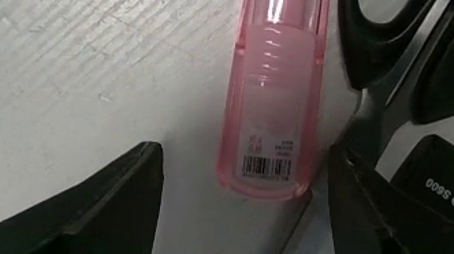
1. distance camera the scissors at pixel (406, 77)
6.1 inches
2. Along the approach direction, how far is the thick pink tube at pixel (274, 97) past the fingertips?
0.4 inches
3. What side-to-side motion aligns the claw with the thick pink tube at pixel (274, 97)?
right: 0.3 inches
4. how far sideways is the scissors at pixel (406, 77) from the tool tip
right: 1.8 inches
